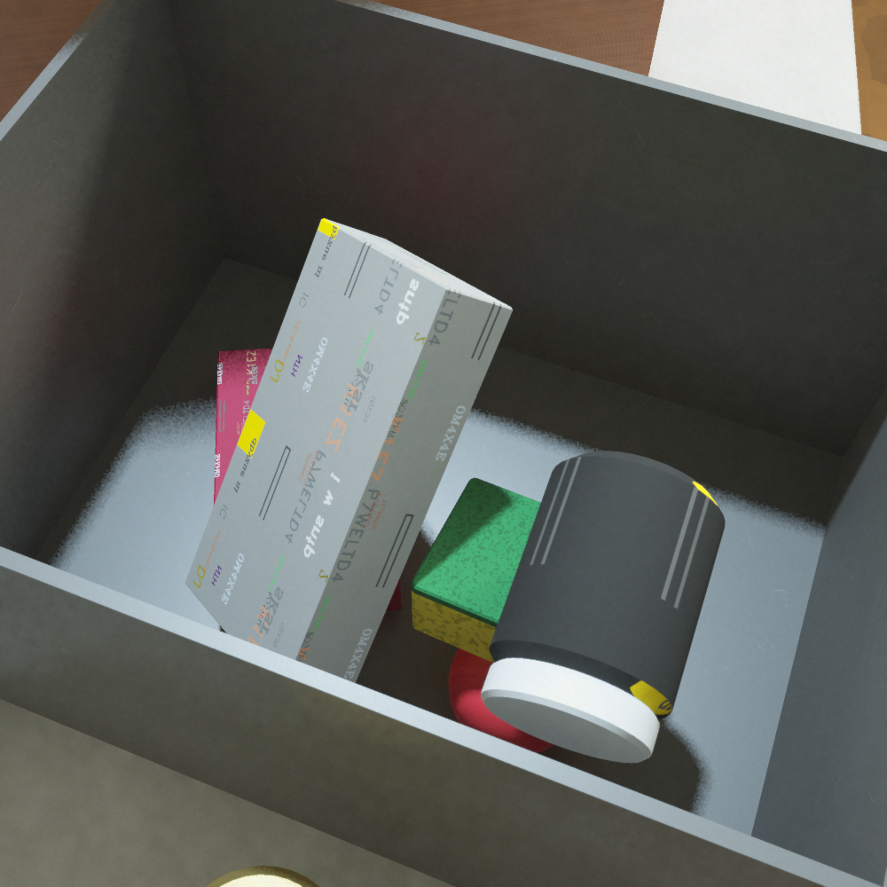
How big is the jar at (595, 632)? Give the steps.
Real span ≈ 11.6 cm
Edge pixels: (558, 745), (653, 460)
Apparent span = √((653 − 558)² + (745 − 460)²) = 300 px
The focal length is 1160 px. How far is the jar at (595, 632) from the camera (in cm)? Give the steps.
Depth = focal length × real span / apparent span = 1160 × 11.6 / 300 = 44.9 cm
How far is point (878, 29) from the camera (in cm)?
214.4
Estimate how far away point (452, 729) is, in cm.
34.9
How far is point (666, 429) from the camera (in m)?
0.66
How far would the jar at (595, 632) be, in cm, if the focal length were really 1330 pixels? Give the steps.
Depth = focal length × real span / apparent span = 1330 × 11.6 / 300 = 51.4 cm
